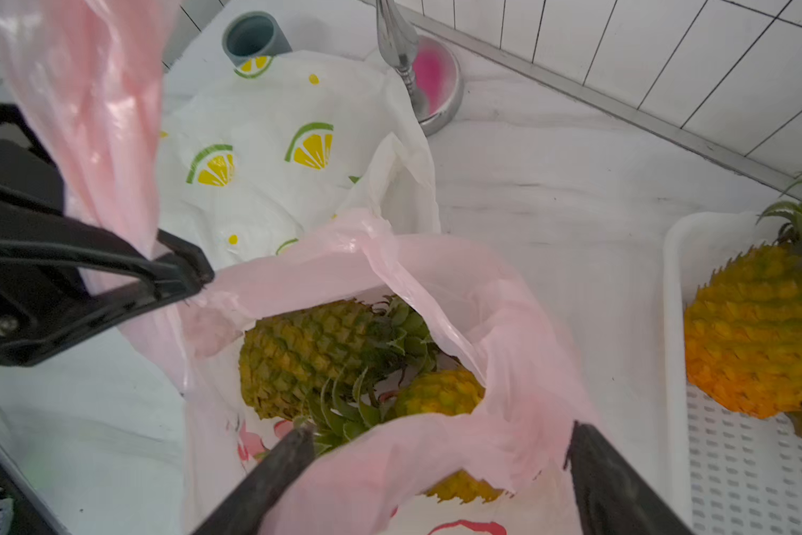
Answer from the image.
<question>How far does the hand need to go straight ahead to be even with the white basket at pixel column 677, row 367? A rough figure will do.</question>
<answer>About 16 centimeters along the axis.</answer>
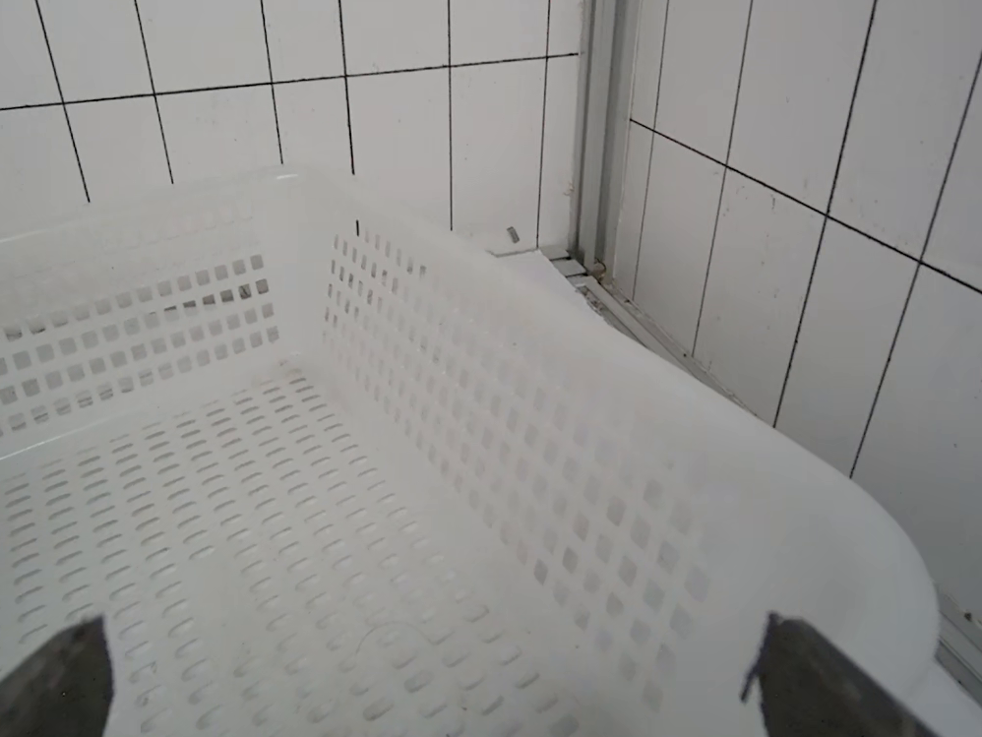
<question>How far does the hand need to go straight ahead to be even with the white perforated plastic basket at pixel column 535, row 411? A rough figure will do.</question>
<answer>About 14 centimeters along the axis.</answer>
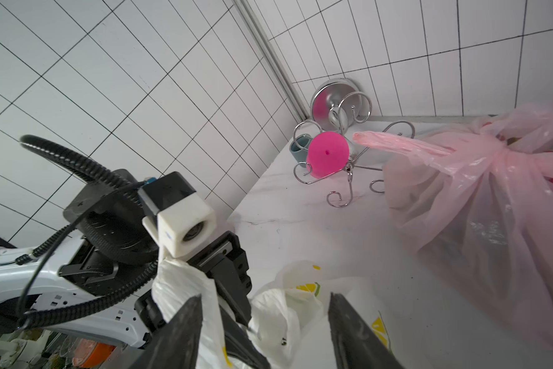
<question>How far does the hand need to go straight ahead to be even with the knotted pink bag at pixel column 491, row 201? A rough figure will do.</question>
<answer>About 12 centimeters along the axis.</answer>
